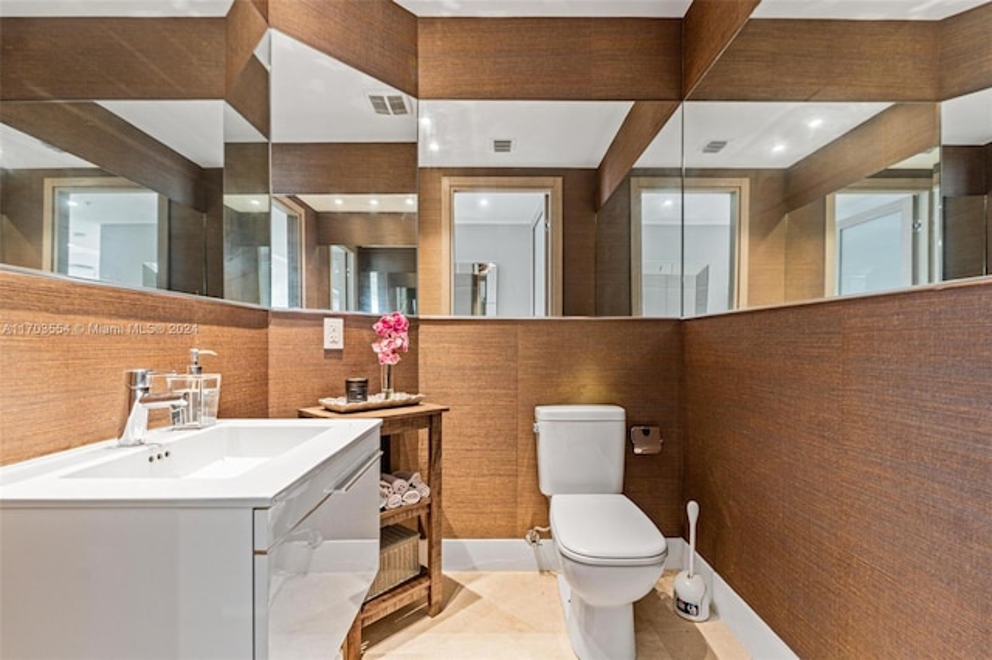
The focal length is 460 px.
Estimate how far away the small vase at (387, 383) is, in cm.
189.5
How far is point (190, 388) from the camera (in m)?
1.251
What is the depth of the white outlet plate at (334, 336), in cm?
186.2
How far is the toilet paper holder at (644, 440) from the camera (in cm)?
216.2
